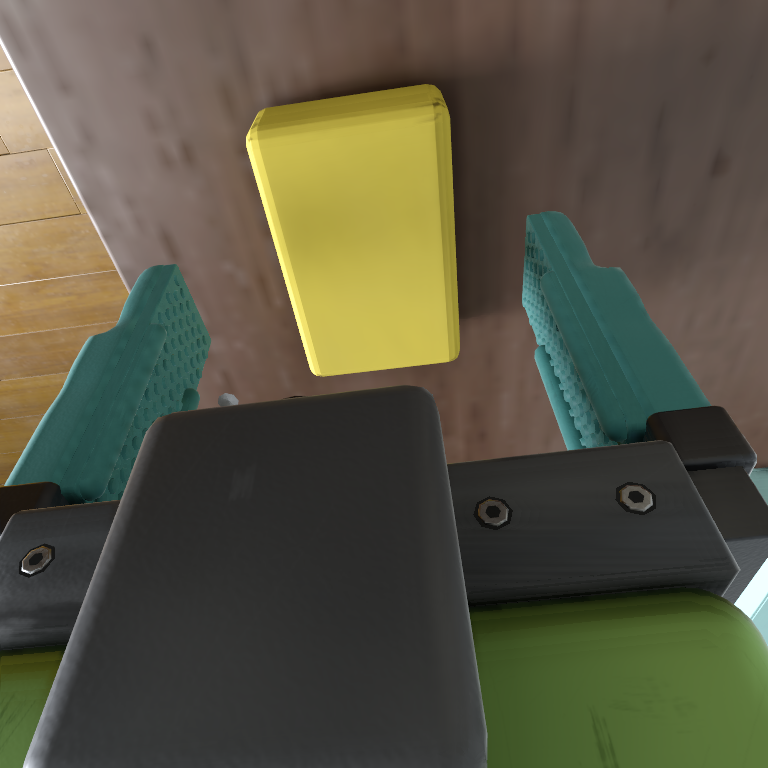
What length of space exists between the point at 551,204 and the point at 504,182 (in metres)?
0.020

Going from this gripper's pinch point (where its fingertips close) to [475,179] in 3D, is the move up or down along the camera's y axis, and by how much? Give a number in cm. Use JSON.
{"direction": "up", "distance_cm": 4.3}

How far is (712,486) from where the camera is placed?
0.259 feet

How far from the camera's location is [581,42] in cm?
16.5

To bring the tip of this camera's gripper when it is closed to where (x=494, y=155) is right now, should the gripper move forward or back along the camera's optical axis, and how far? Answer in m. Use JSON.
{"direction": "forward", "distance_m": 0.031}

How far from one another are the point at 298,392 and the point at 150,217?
9.8 cm

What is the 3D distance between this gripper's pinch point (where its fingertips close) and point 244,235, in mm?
71

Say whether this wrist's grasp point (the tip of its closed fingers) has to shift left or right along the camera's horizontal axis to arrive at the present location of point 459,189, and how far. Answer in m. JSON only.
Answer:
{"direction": "right", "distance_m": 0.035}

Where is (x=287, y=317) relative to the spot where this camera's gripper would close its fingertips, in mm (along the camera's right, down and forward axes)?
(-33, 1, 73)

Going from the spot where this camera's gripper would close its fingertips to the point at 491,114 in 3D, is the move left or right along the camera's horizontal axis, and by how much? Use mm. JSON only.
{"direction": "right", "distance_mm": 43}

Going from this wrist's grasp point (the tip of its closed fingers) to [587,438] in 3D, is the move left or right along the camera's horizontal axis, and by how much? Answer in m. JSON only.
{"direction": "right", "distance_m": 0.050}

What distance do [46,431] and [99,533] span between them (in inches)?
1.65

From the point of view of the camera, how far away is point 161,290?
139 mm

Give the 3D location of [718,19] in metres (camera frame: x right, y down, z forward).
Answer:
(0.100, -0.109, 0.162)

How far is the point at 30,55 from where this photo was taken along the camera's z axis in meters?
0.163

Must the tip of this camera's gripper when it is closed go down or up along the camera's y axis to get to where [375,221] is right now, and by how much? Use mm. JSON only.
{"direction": "up", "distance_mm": 22}

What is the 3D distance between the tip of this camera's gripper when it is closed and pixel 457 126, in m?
0.069

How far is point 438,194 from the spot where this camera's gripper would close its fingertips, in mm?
39

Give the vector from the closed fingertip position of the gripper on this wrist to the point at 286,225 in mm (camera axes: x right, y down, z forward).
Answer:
(-23, -21, 16)

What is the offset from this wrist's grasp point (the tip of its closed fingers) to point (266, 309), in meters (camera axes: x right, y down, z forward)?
(-0.041, -0.002, 0.070)
